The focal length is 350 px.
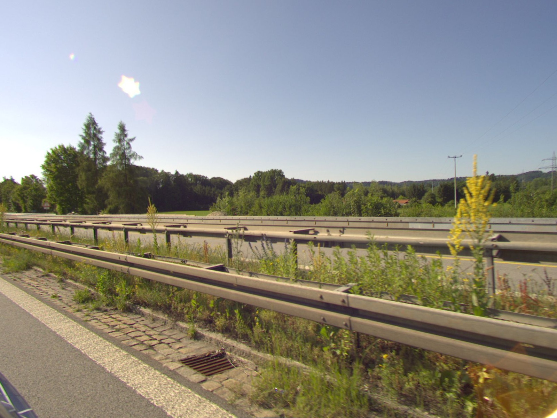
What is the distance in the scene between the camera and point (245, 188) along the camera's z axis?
29997 mm

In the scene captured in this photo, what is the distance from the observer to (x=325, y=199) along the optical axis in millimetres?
21502

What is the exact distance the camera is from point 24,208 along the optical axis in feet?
259

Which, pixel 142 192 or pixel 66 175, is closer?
pixel 142 192

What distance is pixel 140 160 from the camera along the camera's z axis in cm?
4752

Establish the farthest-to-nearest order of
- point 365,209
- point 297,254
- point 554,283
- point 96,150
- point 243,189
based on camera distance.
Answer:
point 96,150 > point 243,189 > point 365,209 > point 297,254 > point 554,283

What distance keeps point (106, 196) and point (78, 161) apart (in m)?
6.38

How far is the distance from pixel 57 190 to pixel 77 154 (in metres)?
7.06

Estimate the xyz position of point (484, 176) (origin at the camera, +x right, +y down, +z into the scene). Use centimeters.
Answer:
(133, -21, 227)

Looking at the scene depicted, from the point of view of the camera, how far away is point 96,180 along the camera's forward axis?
50.1 m

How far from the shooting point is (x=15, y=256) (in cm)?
1050

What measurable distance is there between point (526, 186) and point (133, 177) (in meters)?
42.6

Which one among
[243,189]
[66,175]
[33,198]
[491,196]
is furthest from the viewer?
[33,198]

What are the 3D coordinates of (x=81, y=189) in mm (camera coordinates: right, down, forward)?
(-29596, -2819, 51693)

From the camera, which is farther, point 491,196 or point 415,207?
point 415,207

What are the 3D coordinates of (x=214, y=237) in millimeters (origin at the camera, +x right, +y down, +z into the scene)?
(-1277, 549, 6888)

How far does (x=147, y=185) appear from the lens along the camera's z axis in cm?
4866

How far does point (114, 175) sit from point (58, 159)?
17092 mm

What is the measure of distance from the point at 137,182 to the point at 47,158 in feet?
74.0

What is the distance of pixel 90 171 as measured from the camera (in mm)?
57355

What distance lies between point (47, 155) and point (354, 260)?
64674 mm

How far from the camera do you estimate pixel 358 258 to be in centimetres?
727

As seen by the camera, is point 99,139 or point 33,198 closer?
point 99,139
